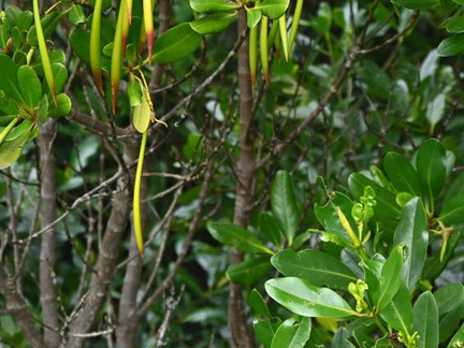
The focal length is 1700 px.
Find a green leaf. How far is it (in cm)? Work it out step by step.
Pixel: (308, 299)
Edges: (266, 285), (354, 314)
Span in pixels = sqrt((354 - 266)^2 + (314 - 285)^2) = 93 px
True span ≈ 9.3 cm
Depth = focal length * true span / span in pixels = 1700 * 9.3 / 93 = 170.0 cm
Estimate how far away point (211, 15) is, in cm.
184.4
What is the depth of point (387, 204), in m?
1.868
